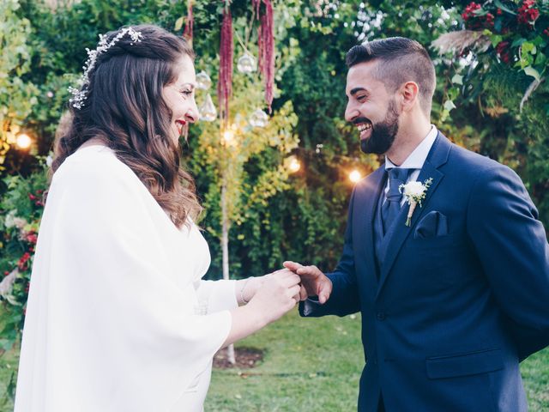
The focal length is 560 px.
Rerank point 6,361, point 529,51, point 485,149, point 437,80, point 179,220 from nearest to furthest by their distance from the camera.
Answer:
point 179,220
point 529,51
point 6,361
point 437,80
point 485,149

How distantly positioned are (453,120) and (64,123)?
8.58 metres

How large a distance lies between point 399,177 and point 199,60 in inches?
170

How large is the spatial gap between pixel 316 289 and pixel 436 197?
0.78 meters

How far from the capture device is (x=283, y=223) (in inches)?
390

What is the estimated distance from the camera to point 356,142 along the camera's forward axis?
985 cm

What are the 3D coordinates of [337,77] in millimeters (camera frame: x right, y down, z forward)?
(1018, -2072, 9086)

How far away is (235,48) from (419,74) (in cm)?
376

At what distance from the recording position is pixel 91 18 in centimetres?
695

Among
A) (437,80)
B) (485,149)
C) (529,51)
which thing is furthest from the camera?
(485,149)

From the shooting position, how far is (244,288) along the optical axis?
101 inches

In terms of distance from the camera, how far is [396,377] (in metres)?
2.22

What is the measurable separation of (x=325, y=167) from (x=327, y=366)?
424cm

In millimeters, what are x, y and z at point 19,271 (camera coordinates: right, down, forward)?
(-2063, 530, 4547)

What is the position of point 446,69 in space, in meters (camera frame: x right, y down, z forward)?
(1.33, -1.05, 4.34)

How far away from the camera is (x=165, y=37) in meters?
2.15

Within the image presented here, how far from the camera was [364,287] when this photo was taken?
2.44m

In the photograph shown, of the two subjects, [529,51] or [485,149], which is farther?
[485,149]

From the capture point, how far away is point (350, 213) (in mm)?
2766

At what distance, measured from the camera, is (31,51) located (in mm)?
6953

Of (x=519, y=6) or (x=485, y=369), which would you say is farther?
(x=519, y=6)

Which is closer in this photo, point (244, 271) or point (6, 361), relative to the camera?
point (6, 361)

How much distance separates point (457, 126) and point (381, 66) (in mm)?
7711
